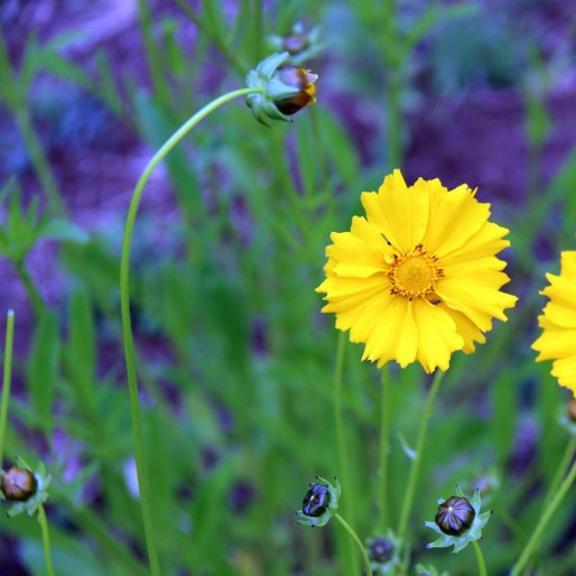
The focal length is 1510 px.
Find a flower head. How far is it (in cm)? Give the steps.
Location: (417, 273)
Opposite edges: (372, 359), (464, 186)
Apparent span = √((464 - 372)² + (359 - 186)²) = 196 px
Actual span ≈ 5.0 cm
Distance = focal length × actual span / apparent span = 1510 × 5.0 / 196 = 38.5 cm
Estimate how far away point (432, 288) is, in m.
0.387
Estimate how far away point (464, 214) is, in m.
0.380
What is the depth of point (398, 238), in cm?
38.3
